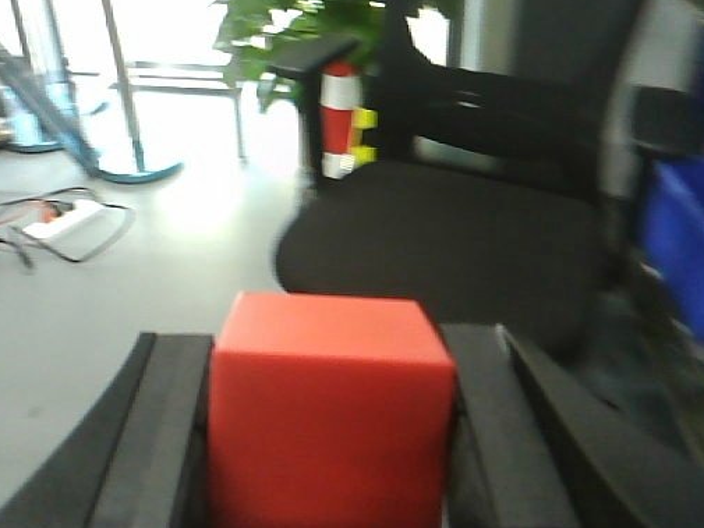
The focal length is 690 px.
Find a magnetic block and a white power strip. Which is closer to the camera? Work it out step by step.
Magnetic block: at (332, 387), depth ≈ 8.8 cm
White power strip: at (87, 209), depth ≈ 199.5 cm
Comparison: 8.8 < 199.5
Answer: magnetic block
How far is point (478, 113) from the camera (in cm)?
124.4
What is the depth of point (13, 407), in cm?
136.1
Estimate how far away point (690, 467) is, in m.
0.07
